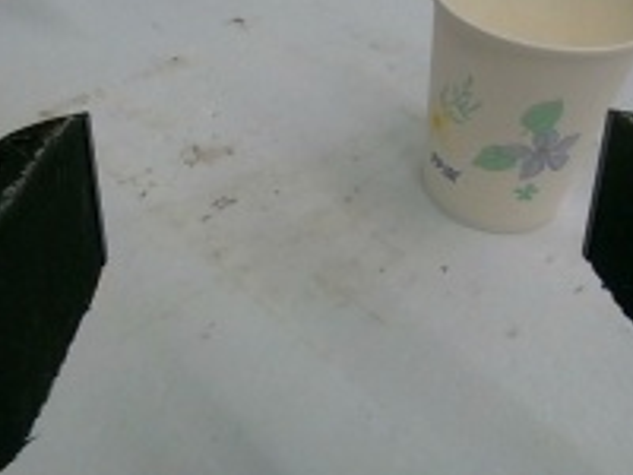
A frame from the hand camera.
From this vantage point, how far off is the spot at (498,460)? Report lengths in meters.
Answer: 0.188 meters
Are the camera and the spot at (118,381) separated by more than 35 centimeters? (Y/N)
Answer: N
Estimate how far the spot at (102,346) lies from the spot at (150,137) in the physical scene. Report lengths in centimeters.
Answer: 10.6 centimeters
